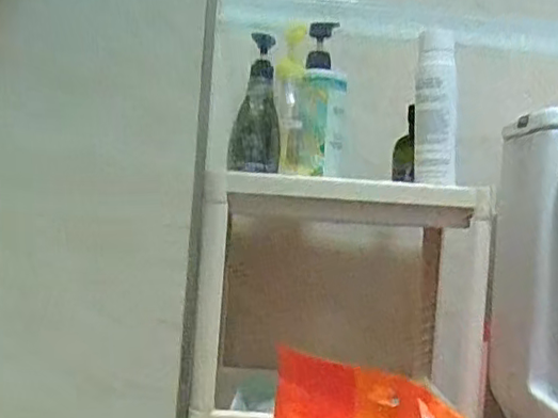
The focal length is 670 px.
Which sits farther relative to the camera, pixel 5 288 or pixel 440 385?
pixel 440 385

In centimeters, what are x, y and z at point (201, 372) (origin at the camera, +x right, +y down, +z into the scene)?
(-10.1, 21.2, 86.7)

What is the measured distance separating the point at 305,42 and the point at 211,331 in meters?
0.40

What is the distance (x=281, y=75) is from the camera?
2.802 ft

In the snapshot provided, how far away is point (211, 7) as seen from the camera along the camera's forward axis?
0.86 meters

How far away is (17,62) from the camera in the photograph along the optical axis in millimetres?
743

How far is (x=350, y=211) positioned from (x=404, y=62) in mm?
316

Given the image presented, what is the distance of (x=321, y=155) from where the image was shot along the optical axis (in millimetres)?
929

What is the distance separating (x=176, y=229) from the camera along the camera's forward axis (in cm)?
84.2

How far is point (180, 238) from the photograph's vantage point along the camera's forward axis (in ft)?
2.79

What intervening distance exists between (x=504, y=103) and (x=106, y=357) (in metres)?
0.72

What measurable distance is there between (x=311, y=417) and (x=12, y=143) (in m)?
0.48

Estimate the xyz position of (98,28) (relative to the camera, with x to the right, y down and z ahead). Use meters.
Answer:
(-0.185, -0.186, 0.684)

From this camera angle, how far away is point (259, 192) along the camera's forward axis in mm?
814

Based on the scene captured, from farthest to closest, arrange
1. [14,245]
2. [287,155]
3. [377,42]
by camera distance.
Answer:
[377,42] → [287,155] → [14,245]

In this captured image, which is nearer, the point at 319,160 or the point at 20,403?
the point at 20,403

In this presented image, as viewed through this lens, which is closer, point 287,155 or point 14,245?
point 14,245

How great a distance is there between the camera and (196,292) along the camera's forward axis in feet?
2.70

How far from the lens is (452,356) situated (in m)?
1.04

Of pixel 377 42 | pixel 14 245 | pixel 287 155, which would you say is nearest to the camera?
pixel 14 245

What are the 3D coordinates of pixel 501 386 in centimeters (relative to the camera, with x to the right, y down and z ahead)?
(30.2, 24.1, 91.4)

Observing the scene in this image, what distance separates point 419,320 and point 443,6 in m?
0.50

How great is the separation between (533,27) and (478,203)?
457mm
